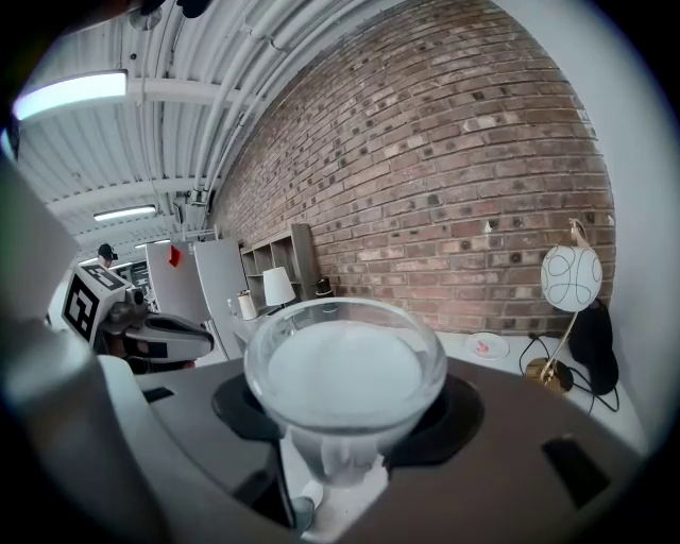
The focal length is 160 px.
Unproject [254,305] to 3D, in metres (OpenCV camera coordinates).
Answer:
(-0.721, 0.292, 1.211)

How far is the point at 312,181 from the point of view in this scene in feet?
2.763

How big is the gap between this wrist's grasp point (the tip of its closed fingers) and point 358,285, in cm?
70.1

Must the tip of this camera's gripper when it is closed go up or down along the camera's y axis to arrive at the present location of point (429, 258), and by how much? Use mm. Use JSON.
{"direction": "up", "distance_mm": 95}

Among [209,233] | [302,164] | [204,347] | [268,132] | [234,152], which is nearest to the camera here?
[204,347]

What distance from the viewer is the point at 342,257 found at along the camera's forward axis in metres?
0.829

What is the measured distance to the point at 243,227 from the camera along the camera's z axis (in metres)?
1.663

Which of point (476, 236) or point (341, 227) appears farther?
point (341, 227)

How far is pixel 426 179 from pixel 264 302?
5.439 ft

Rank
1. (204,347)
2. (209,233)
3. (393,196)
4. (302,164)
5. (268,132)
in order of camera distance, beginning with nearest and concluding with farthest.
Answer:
(204,347) < (393,196) < (302,164) < (268,132) < (209,233)

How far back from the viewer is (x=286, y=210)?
106.1 centimetres

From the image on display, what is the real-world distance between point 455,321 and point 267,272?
86.2 centimetres

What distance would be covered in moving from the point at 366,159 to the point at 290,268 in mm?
820

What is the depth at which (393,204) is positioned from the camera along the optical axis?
60.0 centimetres

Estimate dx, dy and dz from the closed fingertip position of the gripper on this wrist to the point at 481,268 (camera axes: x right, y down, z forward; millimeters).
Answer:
(483, -59, 340)

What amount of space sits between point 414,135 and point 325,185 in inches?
19.15

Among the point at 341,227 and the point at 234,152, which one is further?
the point at 234,152

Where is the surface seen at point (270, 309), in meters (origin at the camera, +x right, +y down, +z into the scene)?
(-0.637, 0.353, 1.336)

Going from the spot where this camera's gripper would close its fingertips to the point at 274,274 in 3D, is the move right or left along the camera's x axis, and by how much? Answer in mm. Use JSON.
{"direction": "left", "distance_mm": 325}

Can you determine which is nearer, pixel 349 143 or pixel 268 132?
pixel 349 143

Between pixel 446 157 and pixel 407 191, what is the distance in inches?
7.46

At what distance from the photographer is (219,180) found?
7.290 ft

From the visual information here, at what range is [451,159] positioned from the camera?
42.5 centimetres

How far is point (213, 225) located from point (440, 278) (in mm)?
4214

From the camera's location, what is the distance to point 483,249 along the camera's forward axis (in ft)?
1.416

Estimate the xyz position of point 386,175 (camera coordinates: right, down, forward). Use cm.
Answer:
(17.9, -38.3, 58.8)

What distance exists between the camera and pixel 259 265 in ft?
3.993
